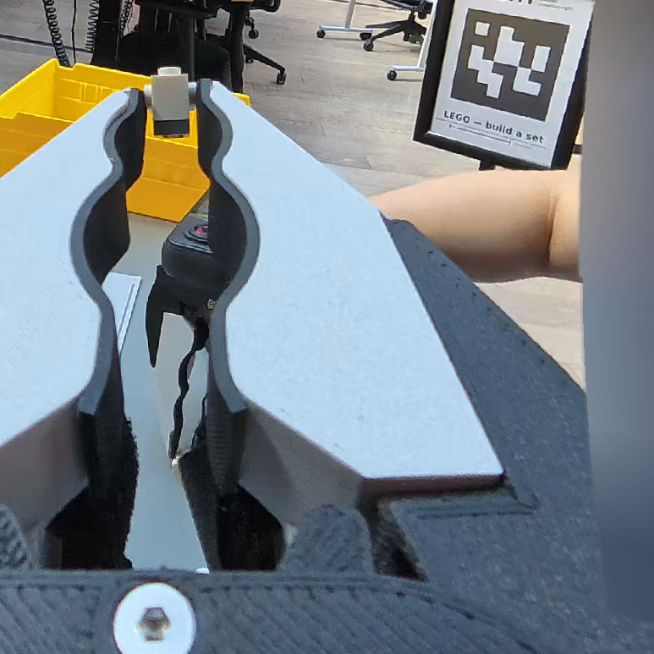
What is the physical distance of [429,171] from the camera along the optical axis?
301.9 cm

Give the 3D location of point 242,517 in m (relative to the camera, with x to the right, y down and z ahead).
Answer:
(-0.055, 0.104, 0.438)

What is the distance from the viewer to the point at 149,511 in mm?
474

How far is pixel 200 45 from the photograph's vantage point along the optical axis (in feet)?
7.742

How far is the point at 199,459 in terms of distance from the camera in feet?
1.594

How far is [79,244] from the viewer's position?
0.287 feet

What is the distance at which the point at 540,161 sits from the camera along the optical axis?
3.741 feet

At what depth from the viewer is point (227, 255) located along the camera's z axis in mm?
108

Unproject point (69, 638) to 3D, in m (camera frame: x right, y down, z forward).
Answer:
(-0.019, 0.022, 0.054)

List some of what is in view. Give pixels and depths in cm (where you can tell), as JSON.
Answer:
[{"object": "forearm", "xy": [479, 219], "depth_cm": 57.7}, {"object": "small pale brick", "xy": [168, 93], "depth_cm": 13.3}, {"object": "yellow bin", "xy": [67, 115]}, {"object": "marker sign", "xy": [508, 69], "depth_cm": 109.0}]

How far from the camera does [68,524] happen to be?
0.444 meters
